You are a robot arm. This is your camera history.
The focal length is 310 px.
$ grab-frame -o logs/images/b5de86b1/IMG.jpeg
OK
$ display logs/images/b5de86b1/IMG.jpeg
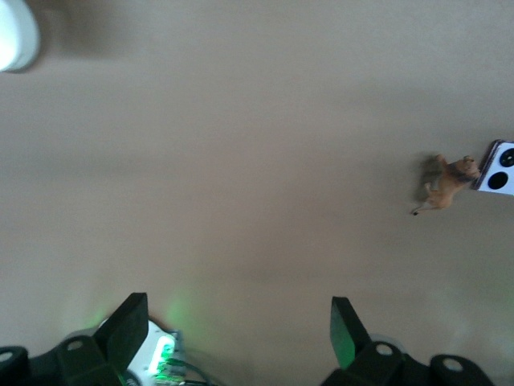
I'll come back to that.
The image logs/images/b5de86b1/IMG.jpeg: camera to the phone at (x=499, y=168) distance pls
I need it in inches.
About 19.2 in
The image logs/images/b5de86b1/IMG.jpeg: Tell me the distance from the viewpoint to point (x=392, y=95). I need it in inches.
About 18.2 in
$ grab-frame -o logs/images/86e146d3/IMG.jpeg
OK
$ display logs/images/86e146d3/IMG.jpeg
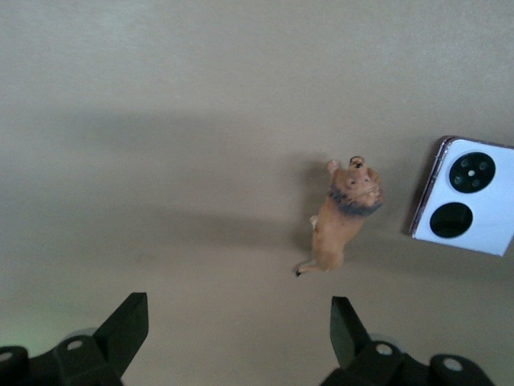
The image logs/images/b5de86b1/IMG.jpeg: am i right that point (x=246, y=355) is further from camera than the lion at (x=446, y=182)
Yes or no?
Yes
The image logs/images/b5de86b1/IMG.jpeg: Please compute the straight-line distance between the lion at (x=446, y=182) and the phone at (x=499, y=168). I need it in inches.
About 4.0 in
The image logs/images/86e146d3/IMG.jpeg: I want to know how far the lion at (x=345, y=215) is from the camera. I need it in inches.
About 7.7 in
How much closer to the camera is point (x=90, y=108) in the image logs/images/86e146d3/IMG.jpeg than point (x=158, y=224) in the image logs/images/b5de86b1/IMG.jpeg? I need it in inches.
12.1 in
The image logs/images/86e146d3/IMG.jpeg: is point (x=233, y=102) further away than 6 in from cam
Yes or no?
Yes
